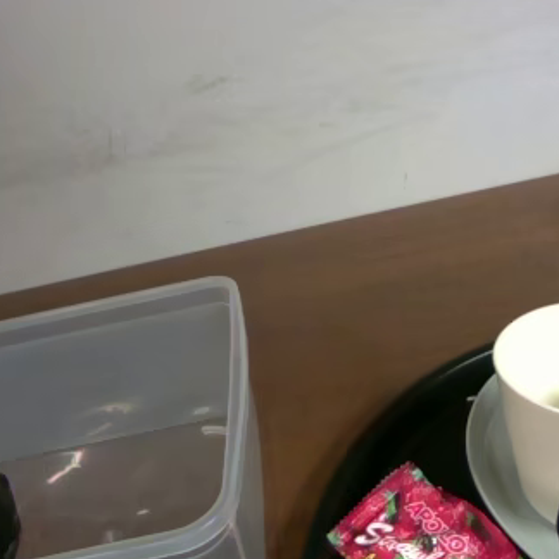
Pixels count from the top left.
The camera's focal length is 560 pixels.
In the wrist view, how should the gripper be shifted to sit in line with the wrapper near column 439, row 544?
6.6 cm right, 13.5 cm down
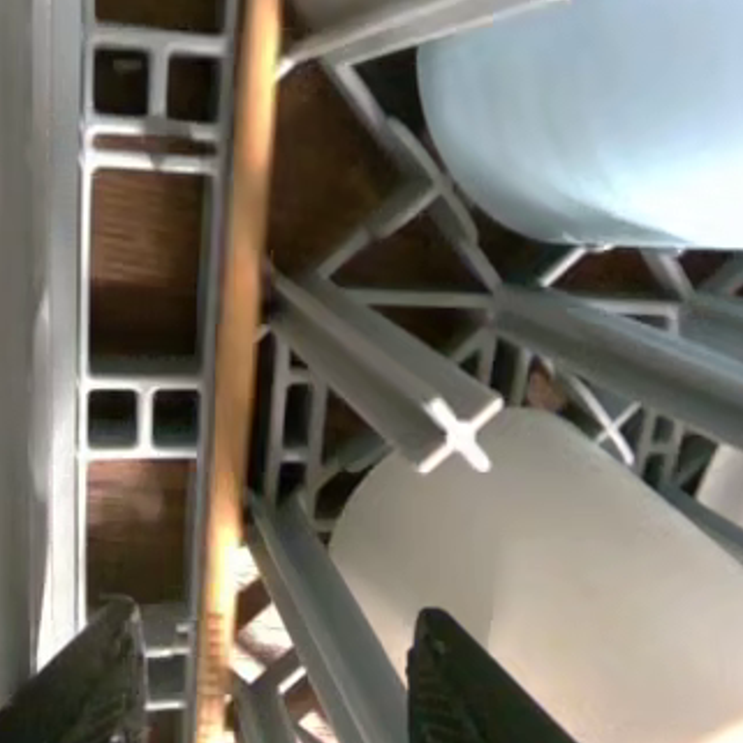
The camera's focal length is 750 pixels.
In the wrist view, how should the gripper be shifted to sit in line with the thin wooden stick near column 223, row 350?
0.9 cm left, 1.0 cm up
